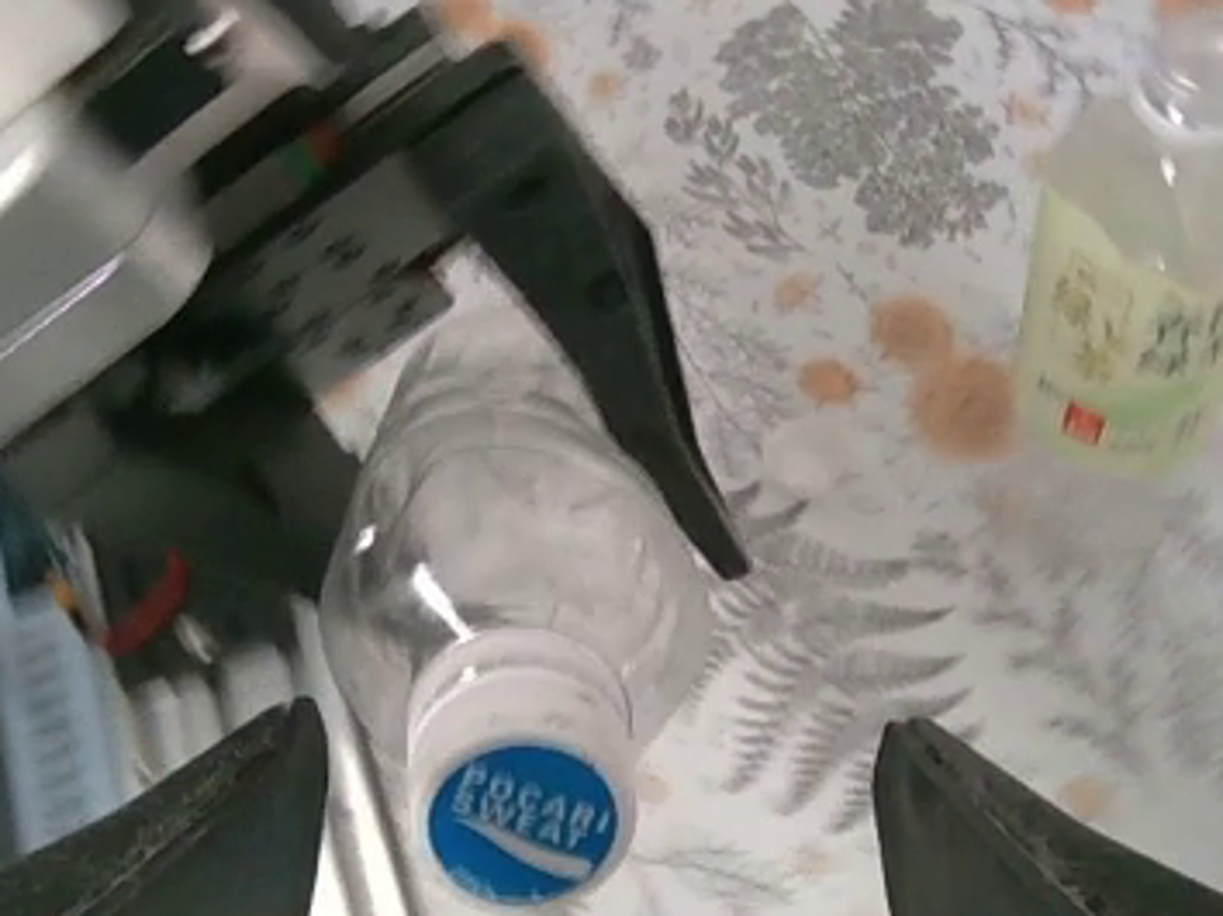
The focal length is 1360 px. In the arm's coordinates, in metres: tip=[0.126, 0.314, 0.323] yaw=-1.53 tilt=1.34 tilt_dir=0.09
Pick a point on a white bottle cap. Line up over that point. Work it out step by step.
White bottle cap: at (519, 713)
Going straight down, the gripper lands at: (640, 817)
Offset right in the image ~ -0.015 m
Offset up in the image ~ 0.012 m
Image right, in the arm's axes = (cos(yaw), sin(yaw)) = (cos(-1.53), sin(-1.53)) = (0.041, -0.999)
Image up, in the arm's axes = (-sin(yaw), cos(yaw)) = (0.999, 0.041)
Move = offset right * image right + offset up * image up = -0.015 * (0.041, -0.999) + 0.012 * (0.999, 0.041) = (0.011, 0.015) m
Target = tip + move = (0.126, 0.314) + (0.011, 0.015) = (0.137, 0.329) m
Length of the move = sqrt(0.011**2 + 0.015**2) = 0.019 m
Lined up before the move (within 0.02 m)? 0.019 < 0.02, so yes
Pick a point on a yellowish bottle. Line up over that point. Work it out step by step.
Yellowish bottle: at (1172, 209)
Going straight down, the gripper lands at: (640, 817)
Offset right in the image ~ 0.112 m
Offset up in the image ~ 0.175 m
Image right, in the arm's axes = (cos(yaw), sin(yaw)) = (cos(-1.53), sin(-1.53)) = (0.041, -0.999)
Image up, in the arm's axes = (-sin(yaw), cos(yaw)) = (0.999, 0.041)
Move = offset right * image right + offset up * image up = 0.112 * (0.041, -0.999) + 0.175 * (0.999, 0.041) = (0.179, -0.105) m
Target = tip + move = (0.126, 0.314) + (0.179, -0.105) = (0.305, 0.209) m
Length of the move = sqrt(0.179**2 + (-0.105)**2) = 0.208 m
Lined up before the move (within 0.02 m)? 0.208 >= 0.02, so no
